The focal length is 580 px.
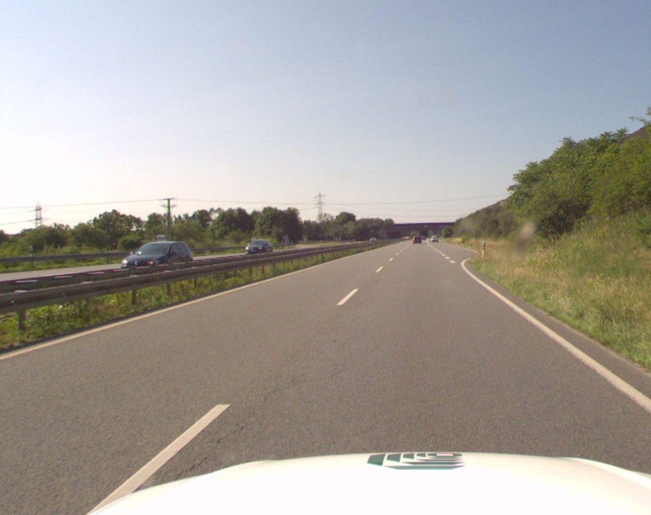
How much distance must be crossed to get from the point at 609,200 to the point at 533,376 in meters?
19.4

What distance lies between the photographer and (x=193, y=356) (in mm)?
7903

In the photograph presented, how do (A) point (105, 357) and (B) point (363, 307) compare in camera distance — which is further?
(B) point (363, 307)

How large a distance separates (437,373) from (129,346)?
4.72 meters

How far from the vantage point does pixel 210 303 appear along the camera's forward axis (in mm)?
14466

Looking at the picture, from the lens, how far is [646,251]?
16.0 meters

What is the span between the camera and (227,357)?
780 centimetres

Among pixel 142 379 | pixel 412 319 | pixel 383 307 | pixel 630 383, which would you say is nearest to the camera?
pixel 630 383

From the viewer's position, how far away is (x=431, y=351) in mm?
7530

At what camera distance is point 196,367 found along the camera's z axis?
7231 mm

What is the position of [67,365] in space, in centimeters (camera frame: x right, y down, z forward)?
(-306, 129, 769)

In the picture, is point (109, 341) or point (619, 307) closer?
point (619, 307)

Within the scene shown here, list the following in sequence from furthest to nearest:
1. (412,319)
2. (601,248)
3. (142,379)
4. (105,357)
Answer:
(601,248) → (412,319) → (105,357) → (142,379)

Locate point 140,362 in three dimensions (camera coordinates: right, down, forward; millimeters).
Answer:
(-2243, 1299, 7787)

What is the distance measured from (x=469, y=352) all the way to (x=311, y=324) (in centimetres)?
371

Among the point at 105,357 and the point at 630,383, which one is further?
the point at 105,357

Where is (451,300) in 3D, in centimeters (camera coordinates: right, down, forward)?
(306, 100, 1342)

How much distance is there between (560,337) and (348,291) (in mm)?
8777

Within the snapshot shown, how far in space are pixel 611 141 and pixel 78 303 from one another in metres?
33.3

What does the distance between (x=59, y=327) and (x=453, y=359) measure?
7.40 metres

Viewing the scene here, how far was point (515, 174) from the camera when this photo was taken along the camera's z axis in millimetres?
44045

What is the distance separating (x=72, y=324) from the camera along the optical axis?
11413 millimetres

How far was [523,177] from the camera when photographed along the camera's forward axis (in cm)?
4315
